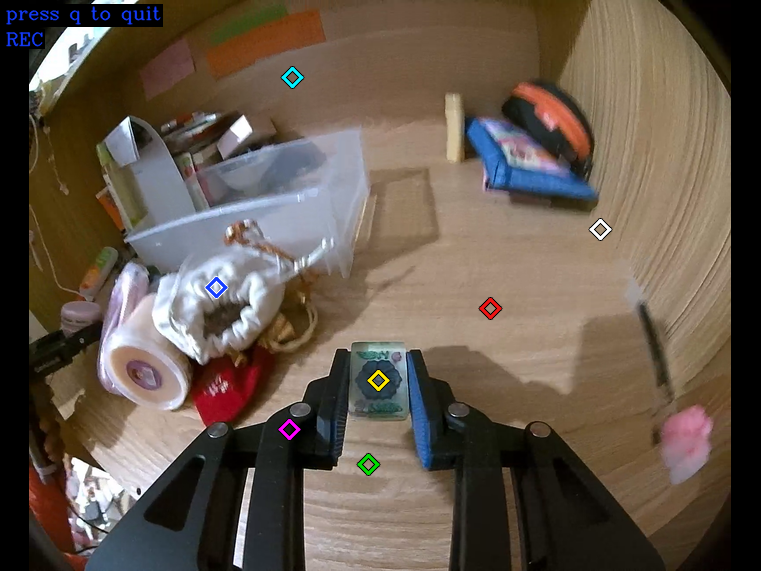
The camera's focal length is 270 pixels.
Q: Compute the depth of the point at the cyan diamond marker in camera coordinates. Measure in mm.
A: 306
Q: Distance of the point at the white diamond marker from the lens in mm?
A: 216
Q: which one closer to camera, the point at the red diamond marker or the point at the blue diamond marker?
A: point at the blue diamond marker
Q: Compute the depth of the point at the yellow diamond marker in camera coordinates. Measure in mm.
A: 105
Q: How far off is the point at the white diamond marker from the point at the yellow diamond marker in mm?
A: 289
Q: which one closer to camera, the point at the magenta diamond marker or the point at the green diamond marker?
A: point at the magenta diamond marker
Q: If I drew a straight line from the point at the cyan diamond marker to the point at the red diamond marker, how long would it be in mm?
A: 420
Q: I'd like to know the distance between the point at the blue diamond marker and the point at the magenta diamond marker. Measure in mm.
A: 103
